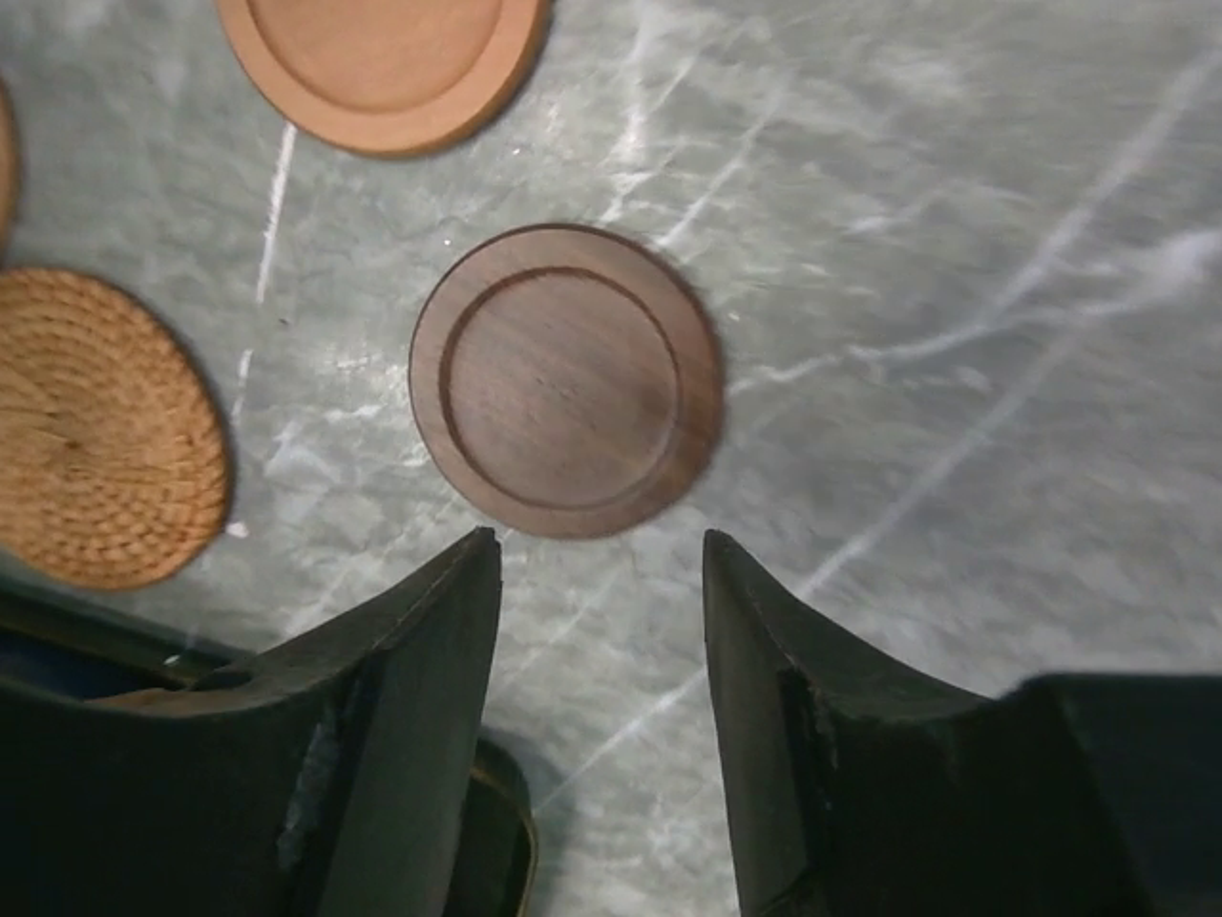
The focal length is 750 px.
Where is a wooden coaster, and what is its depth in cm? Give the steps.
Location: (566, 371)
Endpoints: (409, 381), (720, 381)
Span in pixels = 720 - 409 = 311 px
Actual span ≈ 9.0 cm
Distance from the camera = focal length × actual span / span in pixels = 750 × 9.0 / 311 = 21.7 cm
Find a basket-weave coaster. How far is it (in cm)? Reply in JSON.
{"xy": [111, 444], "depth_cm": 23.8}
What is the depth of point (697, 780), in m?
0.25
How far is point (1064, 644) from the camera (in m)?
0.22
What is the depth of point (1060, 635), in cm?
21.6
